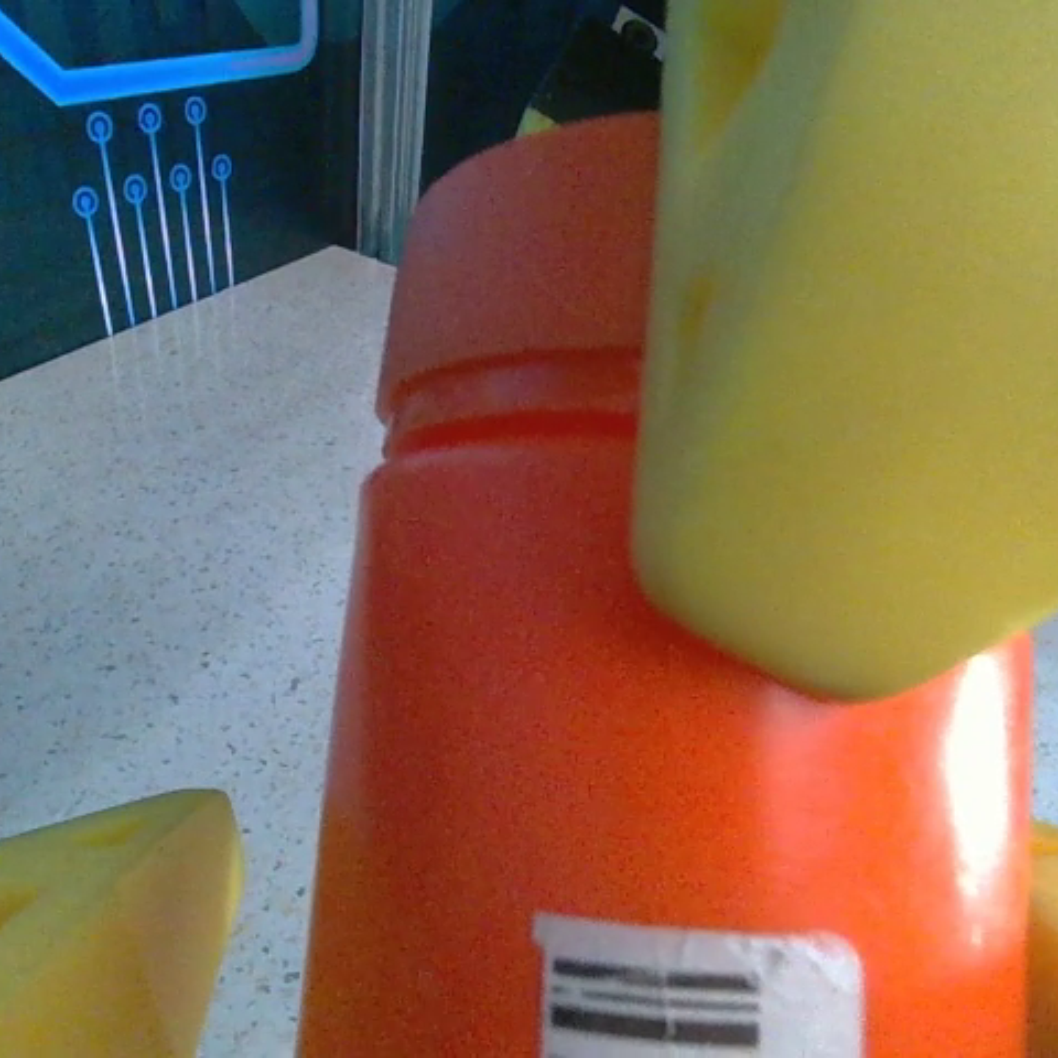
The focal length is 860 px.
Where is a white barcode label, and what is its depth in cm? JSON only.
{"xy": [629, 990], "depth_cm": 5.0}
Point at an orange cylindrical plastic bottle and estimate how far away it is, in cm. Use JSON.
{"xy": [600, 838], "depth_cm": 5.0}
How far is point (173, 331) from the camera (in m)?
0.573
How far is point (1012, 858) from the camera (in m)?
0.056
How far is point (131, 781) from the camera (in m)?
0.311
